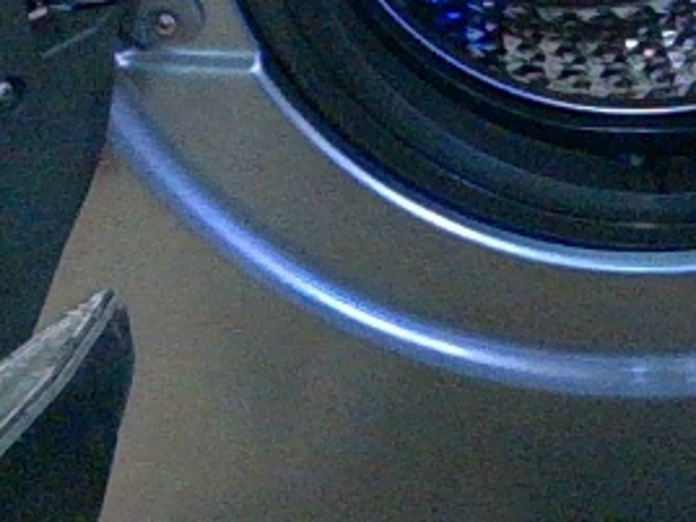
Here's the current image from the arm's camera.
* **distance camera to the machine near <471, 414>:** 55.3 centimeters
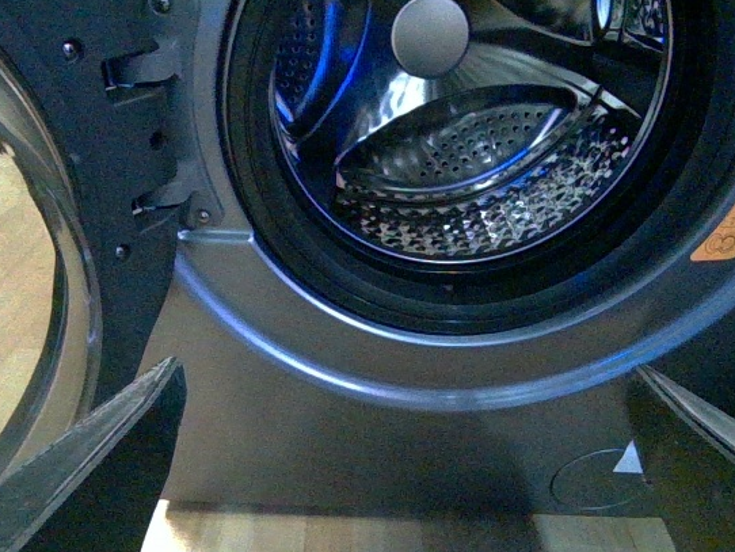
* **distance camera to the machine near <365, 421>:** 54.4 centimeters
